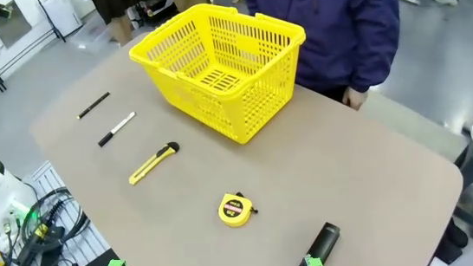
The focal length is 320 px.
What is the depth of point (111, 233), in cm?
65.5
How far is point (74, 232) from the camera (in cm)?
83.2
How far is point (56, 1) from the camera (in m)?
3.278
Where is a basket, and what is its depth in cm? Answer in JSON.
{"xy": [223, 64], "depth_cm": 86.8}
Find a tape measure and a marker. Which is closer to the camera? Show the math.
Tape measure: pixel (236, 208), depth: about 59.2 cm
Marker: pixel (113, 132), depth: about 83.9 cm
Comparison: 59.2 < 83.9
Closer: tape measure
